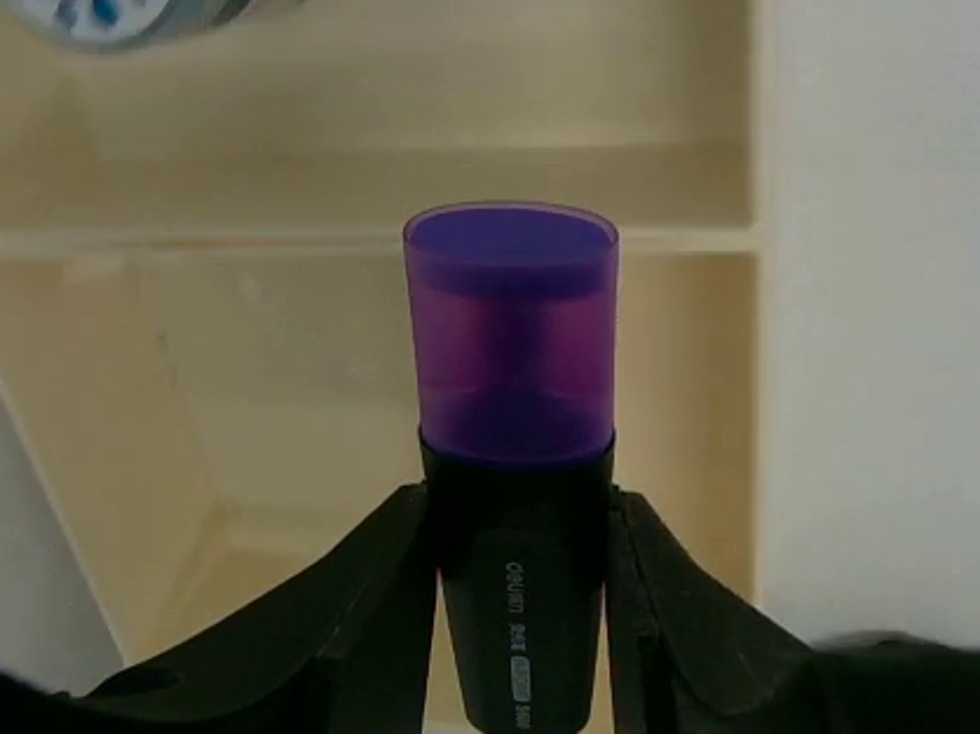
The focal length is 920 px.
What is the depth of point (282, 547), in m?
0.373
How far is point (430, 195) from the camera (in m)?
0.240
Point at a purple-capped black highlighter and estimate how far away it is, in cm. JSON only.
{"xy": [509, 280], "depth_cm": 11.1}
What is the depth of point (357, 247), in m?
0.219
